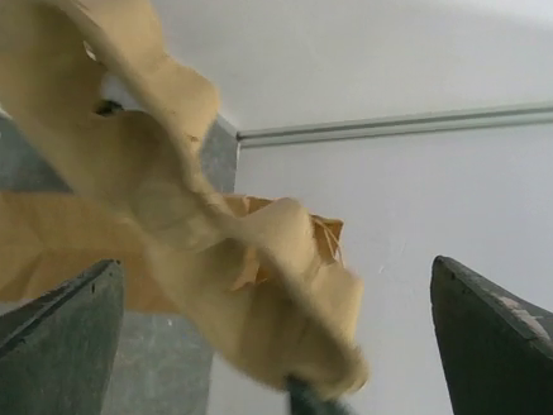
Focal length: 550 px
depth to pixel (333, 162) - 104.9cm
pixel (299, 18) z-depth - 76.4cm
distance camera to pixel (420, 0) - 70.8cm
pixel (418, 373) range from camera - 87.9cm
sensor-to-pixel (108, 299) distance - 13.5cm
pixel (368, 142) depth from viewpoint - 103.2cm
